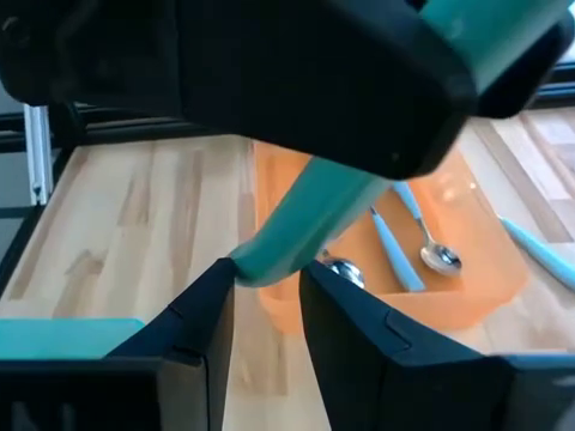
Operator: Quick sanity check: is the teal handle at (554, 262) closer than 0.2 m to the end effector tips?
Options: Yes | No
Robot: No
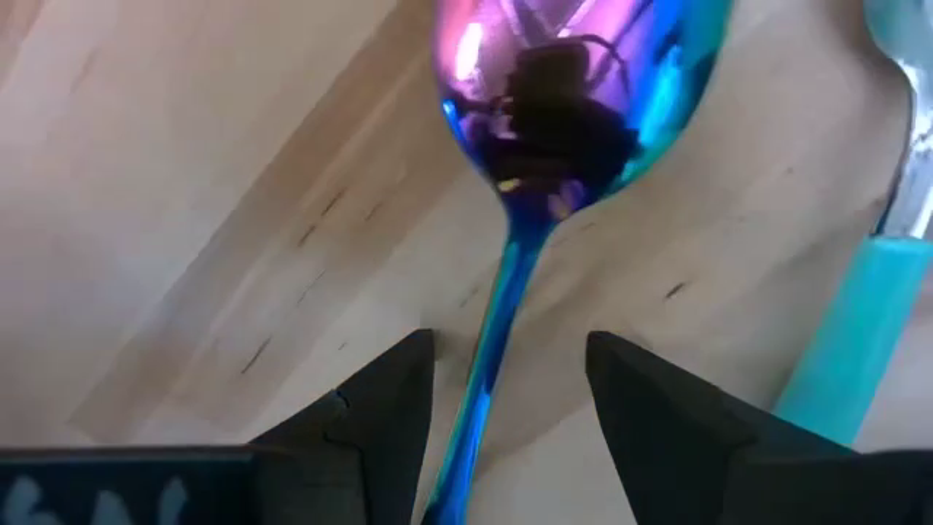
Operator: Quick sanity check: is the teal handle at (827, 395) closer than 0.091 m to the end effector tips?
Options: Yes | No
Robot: Yes
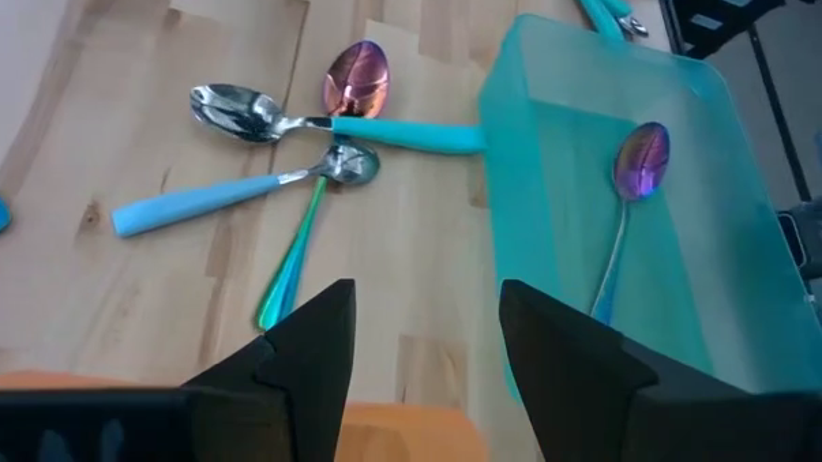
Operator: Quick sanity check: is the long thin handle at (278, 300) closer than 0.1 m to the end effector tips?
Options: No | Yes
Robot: No
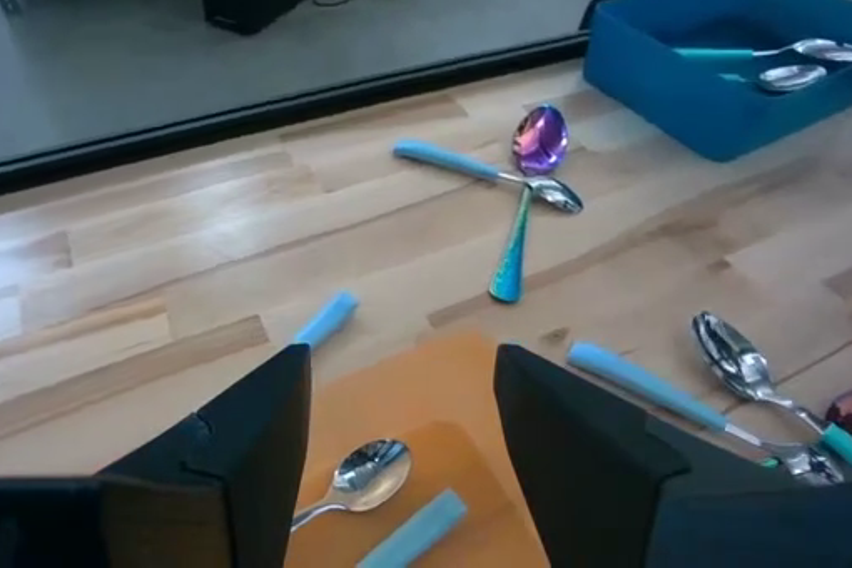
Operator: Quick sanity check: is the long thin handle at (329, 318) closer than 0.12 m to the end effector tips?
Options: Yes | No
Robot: No
